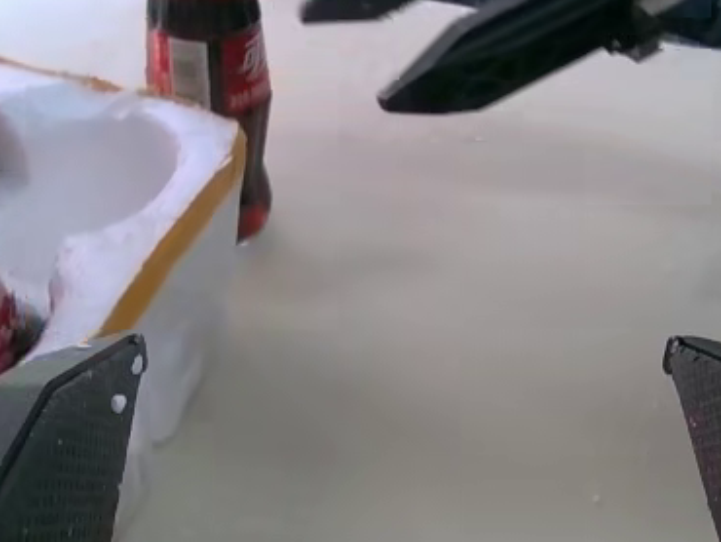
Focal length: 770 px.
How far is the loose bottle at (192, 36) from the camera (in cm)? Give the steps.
Real span ≈ 4.8 cm
Opposite edges: (147, 36), (262, 36)
Apparent span = 262 - 147 = 115 px
Distance from the camera = focal length · real span / apparent span = 770 · 4.8 / 115 = 32.1 cm
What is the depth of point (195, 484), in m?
0.277
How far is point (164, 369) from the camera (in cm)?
26.5
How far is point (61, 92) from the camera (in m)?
0.285
